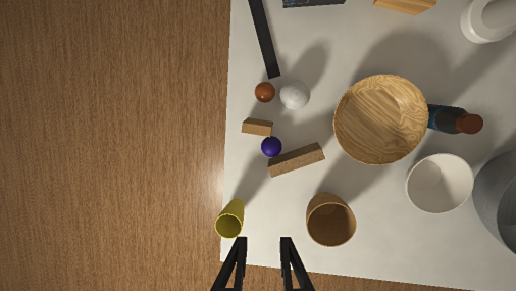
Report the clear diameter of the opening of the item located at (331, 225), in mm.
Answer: 86
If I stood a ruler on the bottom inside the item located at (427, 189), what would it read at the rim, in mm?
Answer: 48
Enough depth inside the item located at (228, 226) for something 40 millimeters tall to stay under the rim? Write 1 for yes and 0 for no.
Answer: 1
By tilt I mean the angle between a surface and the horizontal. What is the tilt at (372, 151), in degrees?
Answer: 50
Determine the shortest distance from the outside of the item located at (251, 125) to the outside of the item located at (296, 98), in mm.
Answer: 40
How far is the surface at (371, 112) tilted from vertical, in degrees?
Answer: 90
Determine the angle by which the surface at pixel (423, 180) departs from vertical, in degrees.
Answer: 90
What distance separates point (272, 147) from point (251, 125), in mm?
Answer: 65
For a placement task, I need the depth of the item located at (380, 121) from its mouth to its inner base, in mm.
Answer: 45
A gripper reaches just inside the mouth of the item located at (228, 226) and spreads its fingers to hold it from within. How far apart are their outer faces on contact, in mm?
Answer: 49
